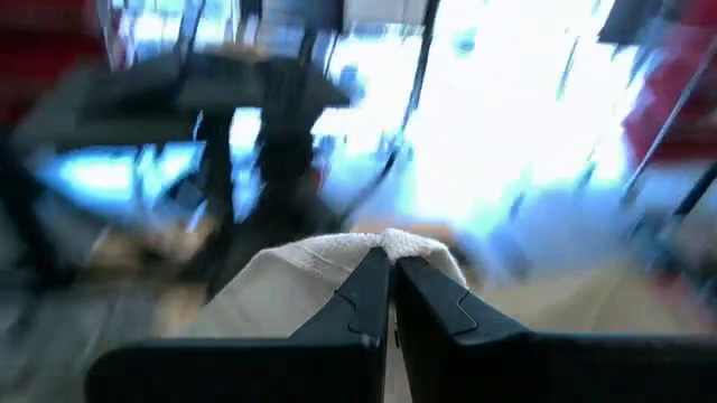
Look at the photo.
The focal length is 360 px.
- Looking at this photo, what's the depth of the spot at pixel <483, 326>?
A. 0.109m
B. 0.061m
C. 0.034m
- B. 0.061m
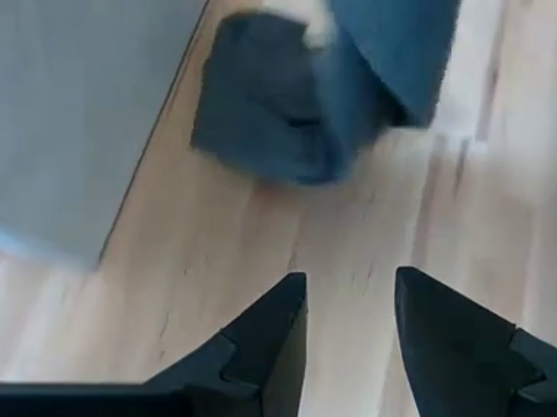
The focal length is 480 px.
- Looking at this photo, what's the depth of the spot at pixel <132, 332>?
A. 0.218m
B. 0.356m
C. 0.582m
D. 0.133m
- B. 0.356m
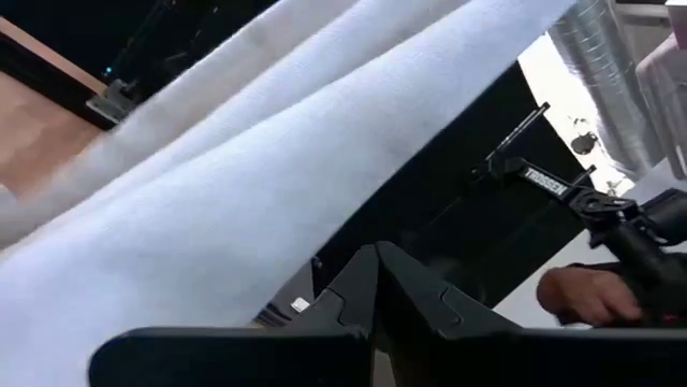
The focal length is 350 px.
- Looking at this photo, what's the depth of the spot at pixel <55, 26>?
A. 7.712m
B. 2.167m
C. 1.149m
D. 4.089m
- C. 1.149m
